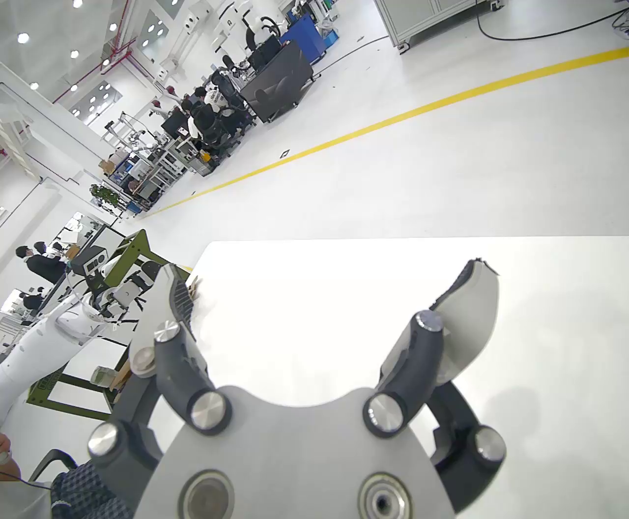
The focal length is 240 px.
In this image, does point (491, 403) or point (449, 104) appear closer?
point (491, 403)

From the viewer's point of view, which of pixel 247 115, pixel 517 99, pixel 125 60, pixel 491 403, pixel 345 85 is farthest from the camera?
pixel 125 60

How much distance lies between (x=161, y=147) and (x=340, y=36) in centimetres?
292.3

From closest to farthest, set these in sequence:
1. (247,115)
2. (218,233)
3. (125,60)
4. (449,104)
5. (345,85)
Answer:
1. (449,104)
2. (218,233)
3. (345,85)
4. (247,115)
5. (125,60)

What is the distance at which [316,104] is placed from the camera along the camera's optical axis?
2.292m

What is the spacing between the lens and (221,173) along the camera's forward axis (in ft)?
8.997

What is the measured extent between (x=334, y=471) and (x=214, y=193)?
2760 millimetres

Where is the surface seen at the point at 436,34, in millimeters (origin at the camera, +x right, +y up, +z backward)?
(1014, 1737, -1828)

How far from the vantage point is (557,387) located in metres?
0.185

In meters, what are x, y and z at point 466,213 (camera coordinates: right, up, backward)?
(0.626, 0.126, -0.950)

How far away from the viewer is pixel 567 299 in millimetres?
213

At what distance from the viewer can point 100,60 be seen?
4.040 meters

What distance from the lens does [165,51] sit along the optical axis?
13.792 feet

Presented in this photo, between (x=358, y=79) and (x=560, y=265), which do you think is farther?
(x=358, y=79)

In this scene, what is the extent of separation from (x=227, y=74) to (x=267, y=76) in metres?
0.659

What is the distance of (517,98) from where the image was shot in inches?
43.74

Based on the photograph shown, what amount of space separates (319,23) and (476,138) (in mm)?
3138

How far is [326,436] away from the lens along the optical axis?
0.050 m

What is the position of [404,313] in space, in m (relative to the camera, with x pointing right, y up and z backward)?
(0.120, -0.093, -0.309)

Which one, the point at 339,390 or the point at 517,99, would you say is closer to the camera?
the point at 339,390

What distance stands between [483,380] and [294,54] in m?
2.959

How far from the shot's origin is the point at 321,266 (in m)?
0.454

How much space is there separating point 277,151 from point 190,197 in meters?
1.451
